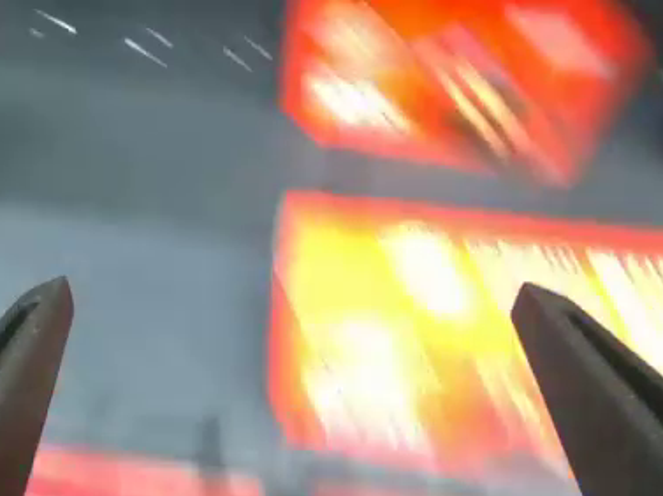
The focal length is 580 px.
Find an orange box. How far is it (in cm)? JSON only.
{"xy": [472, 85], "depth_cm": 40.0}
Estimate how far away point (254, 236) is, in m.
0.37
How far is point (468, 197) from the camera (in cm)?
40.6
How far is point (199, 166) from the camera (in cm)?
41.2
